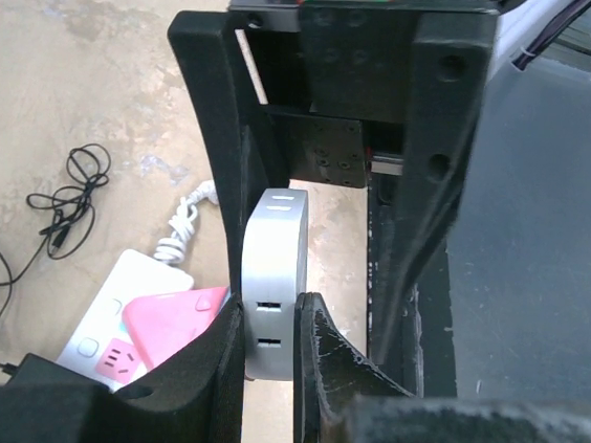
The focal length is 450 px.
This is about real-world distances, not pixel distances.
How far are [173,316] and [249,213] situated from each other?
275 mm

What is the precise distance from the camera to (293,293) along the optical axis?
0.13 meters

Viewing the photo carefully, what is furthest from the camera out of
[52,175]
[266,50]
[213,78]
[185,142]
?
[185,142]

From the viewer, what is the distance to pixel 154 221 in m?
0.51

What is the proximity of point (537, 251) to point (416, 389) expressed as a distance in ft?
0.97

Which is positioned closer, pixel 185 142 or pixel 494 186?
pixel 185 142

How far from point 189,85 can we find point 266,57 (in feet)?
0.12

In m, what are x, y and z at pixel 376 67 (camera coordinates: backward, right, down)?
(-0.149, 0.027, -0.051)

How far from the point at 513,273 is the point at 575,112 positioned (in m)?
0.40

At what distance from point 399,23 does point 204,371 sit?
0.360 ft

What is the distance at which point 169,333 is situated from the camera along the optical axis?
409 mm

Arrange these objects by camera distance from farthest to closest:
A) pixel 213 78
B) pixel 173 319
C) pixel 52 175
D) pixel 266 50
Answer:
pixel 52 175 → pixel 173 319 → pixel 266 50 → pixel 213 78

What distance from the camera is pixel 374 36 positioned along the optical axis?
138 millimetres

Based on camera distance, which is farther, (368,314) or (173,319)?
(368,314)

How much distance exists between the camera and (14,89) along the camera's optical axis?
0.53 m

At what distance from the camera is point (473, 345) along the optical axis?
555 mm

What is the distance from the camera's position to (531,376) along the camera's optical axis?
56.1 cm

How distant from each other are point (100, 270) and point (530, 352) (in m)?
0.53

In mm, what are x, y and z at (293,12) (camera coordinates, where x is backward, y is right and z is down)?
(-147, -1, -69)

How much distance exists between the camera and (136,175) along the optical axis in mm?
527

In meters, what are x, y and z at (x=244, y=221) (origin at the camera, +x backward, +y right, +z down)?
(-0.172, -0.019, 0.000)

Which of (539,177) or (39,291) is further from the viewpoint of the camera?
(539,177)

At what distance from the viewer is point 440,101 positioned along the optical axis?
0.13 m
